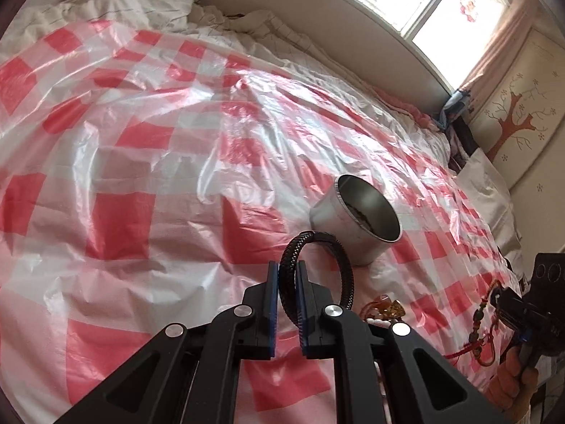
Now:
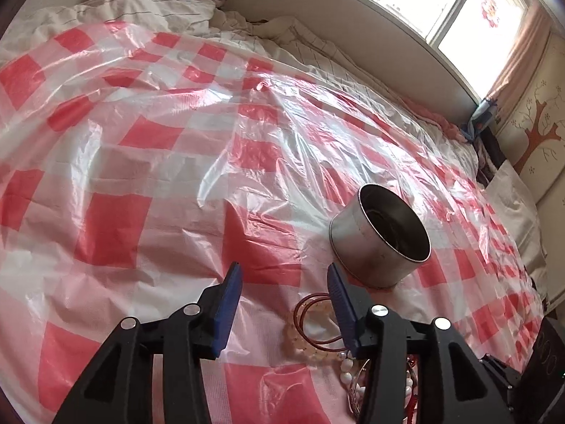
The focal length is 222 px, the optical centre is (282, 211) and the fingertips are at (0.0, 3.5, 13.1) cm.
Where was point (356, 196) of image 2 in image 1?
[333, 185]
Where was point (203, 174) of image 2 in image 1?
[199, 171]
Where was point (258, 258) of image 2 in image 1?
[253, 242]
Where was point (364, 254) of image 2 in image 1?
[342, 237]
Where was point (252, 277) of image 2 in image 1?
[250, 259]
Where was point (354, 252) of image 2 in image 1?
[333, 235]
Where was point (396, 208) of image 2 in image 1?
[368, 195]
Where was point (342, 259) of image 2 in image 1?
[323, 241]
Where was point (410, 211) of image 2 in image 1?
[382, 197]
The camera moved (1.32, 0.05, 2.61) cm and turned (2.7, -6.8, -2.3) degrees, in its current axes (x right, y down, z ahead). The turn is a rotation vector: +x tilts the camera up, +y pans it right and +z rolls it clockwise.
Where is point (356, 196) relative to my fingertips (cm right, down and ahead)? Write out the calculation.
Same point in image 1: (333, 185)
Lens distortion: small
With the camera's turn undone = (333, 185) rotated by (-2.7, 6.8, 2.3) degrees = (362, 197)
Parallax in x = 362 - 356 = 6 px, too small to triangulate
Estimated depth ~ 18.8 cm
Right of the camera ~ 6.5 cm
Down from the camera ~ -1.3 cm
From the fingertips = (right, down, depth) - fingertips = (6.5, -1.3, 18.8) - (0.0, 3.5, 13.1) = (6.5, -4.8, 5.7) cm
Between the fingers? no
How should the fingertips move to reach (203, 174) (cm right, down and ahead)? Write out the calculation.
Same point in image 1: (199, 171)
Lens distortion: small
With the camera's turn undone = (199, 171) rotated by (-2.7, 6.8, 2.3) degrees = (230, 180)
Parallax in x = 230 - 203 = 27 px
Pixels from centre = 230 - 282 = -52 px
Depth = (focal length * move right - pixels from centre * move ahead) / parallax = (222 * 1.32 - (-52) * 2.61) / 27 = (293.04 - (-135.72)) / 27 = 428.76 / 27 = 15.9 cm
Right of the camera ~ -6.0 cm
Down from the camera ~ -2.8 cm
From the fingertips = (right, down, depth) - fingertips = (-6.0, -2.8, 15.9) - (0.0, 3.5, 13.1) = (-6.0, -6.3, 2.8) cm
Between the fingers? no
